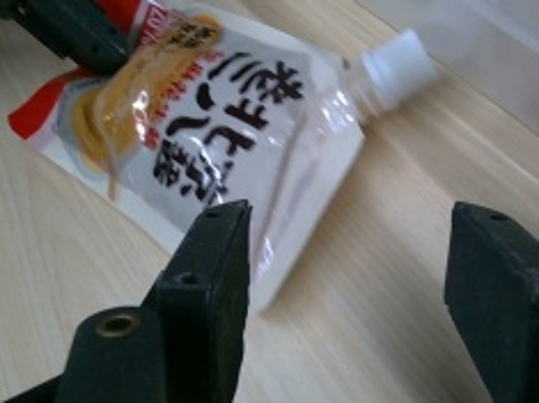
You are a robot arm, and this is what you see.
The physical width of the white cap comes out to 2 cm.
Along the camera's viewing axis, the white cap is 15 cm out.
